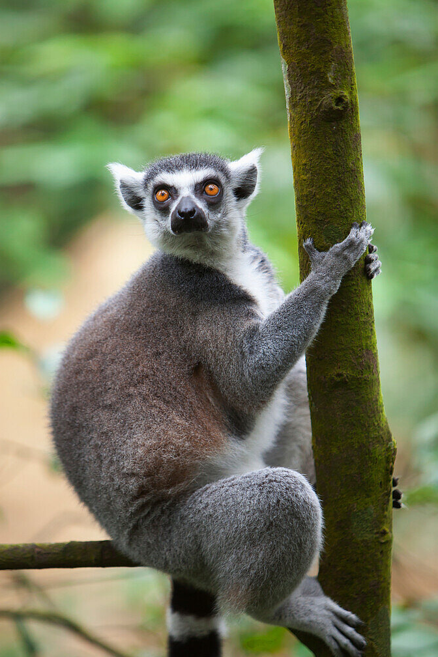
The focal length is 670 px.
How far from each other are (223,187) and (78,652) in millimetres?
5439

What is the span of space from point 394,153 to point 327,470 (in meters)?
4.41

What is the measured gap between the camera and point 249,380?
9.27ft

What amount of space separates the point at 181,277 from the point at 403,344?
4.31 meters

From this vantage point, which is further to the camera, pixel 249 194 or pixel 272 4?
pixel 272 4

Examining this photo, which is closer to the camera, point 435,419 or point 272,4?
point 435,419

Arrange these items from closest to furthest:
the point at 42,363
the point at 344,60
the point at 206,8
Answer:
1. the point at 344,60
2. the point at 42,363
3. the point at 206,8

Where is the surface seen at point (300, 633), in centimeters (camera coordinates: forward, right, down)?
(278, 34, 127)

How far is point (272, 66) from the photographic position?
6247mm

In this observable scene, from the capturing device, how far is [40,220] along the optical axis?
23.7 ft

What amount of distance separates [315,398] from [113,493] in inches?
38.8

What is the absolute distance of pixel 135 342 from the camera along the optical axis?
9.77ft

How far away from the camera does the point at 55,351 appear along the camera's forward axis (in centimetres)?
355

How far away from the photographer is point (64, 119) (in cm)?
637

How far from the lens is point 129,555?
2.84m

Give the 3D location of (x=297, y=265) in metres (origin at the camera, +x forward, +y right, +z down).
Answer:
(4.70, 0.55, -0.45)

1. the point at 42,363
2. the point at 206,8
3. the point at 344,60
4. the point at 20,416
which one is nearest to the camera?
the point at 344,60

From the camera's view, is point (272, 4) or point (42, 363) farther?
point (272, 4)

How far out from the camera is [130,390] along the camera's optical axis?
113 inches

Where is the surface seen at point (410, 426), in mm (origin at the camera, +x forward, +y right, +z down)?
(6907, 1978, 1011)

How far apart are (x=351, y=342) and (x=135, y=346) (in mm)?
1028

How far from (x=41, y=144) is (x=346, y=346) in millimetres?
4649

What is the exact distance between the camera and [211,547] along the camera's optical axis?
8.86 feet
